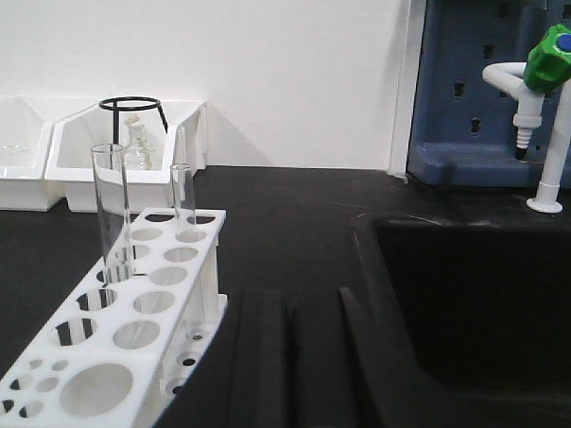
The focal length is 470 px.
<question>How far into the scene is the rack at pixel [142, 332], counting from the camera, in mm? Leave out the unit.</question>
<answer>255</answer>
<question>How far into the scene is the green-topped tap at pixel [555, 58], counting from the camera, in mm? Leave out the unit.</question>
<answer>392</answer>
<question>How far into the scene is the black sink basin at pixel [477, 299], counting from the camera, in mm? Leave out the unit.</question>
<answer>640</answer>
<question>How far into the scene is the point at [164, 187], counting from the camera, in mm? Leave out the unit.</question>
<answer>597</answer>
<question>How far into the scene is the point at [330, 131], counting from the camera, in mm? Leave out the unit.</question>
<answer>783</answer>
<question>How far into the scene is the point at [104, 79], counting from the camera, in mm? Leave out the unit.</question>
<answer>765</answer>
